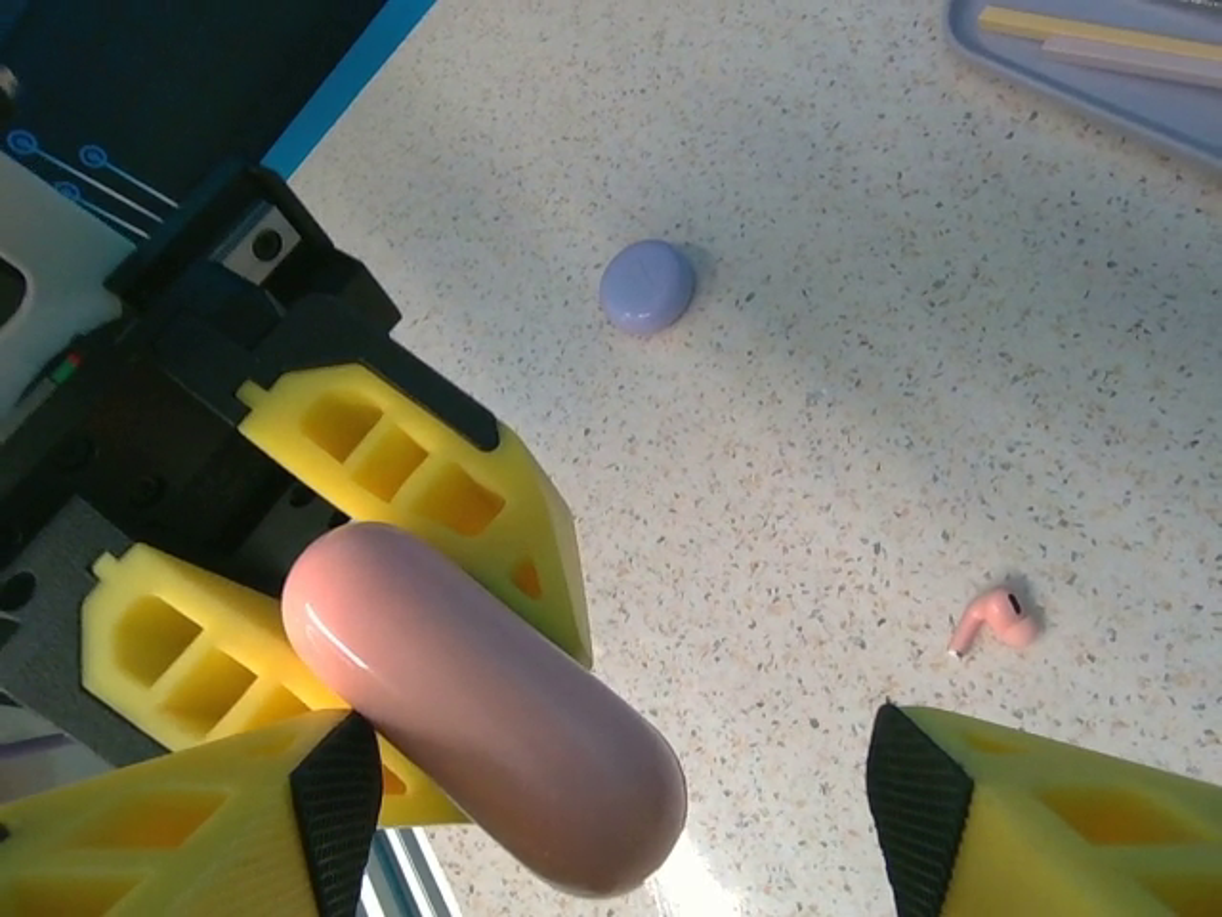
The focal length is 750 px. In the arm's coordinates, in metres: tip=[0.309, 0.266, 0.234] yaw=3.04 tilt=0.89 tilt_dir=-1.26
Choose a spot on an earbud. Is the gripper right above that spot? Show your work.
Earbud: pixel (999, 610)
Where the gripper would land: (624, 744)
Gap right in the picture ≈ 0.045 m
Gap up in the picture ≈ 0.041 m
Picture right, in the arm's axes = (cos(yaw), sin(yaw)) = (cos(3.04), sin(3.04)) = (-0.995, 0.101)
Picture up, in the arm's axes = (-sin(yaw), cos(yaw)) = (-0.101, -0.995)
Move = gap right * picture right + gap up * picture up = 0.045 * (-0.995, 0.101) + 0.041 * (-0.101, -0.995) = (-0.049, -0.036) m
Goal = tip + move = (0.309, 0.266) + (-0.049, -0.036) = (0.260, 0.230) m
Distance to move = sqrt((-0.049)^2 + (-0.036)^2) = 0.061 m
Lined up (within 0.02 m)? 0.061 >= 0.02, so no
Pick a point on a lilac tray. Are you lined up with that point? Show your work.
Lilac tray: pixel (1173, 115)
Where the gripper would land: (624, 744)
Gap right in the picture ≈ 0.137 m
Gap up in the picture ≈ 0.228 m
Picture right, in the arm's axes = (cos(yaw), sin(yaw)) = (cos(3.04), sin(3.04)) = (-0.995, 0.101)
Picture up, in the arm's axes = (-sin(yaw), cos(yaw)) = (-0.101, -0.995)
Move = gap right * picture right + gap up * picture up = 0.137 * (-0.995, 0.101) + 0.228 * (-0.101, -0.995) = (-0.159, -0.213) m
Goal = tip + move = (0.309, 0.266) + (-0.159, -0.213) = (0.150, 0.053) m
Distance to move = sqrt((-0.159)^2 + (-0.213)^2) = 0.266 m
Lined up (within 0.02 m)? 0.266 >= 0.02, so no
